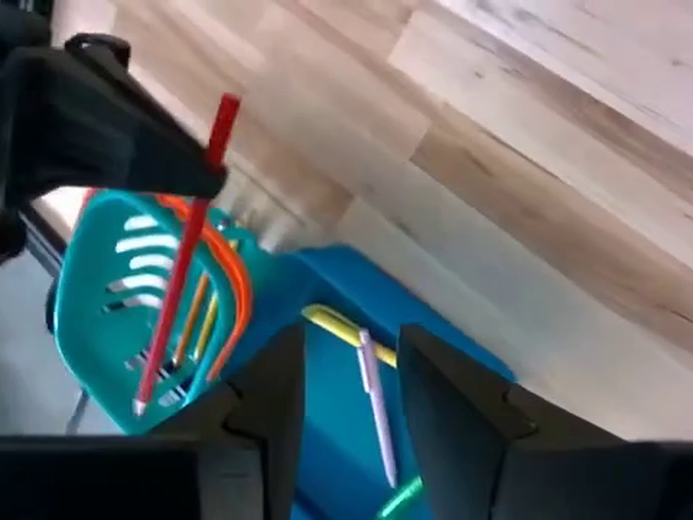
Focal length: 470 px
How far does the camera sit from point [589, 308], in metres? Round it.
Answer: Depth: 0.29 metres.
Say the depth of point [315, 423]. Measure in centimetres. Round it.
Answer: The depth is 42 centimetres.
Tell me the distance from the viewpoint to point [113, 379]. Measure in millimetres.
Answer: The camera is 438 millimetres from point [113, 379].
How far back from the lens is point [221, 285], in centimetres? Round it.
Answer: It's 31 centimetres away.
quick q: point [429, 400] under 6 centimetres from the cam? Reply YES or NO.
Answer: NO
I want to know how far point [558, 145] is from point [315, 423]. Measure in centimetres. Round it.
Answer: Roughly 30 centimetres in a straight line.
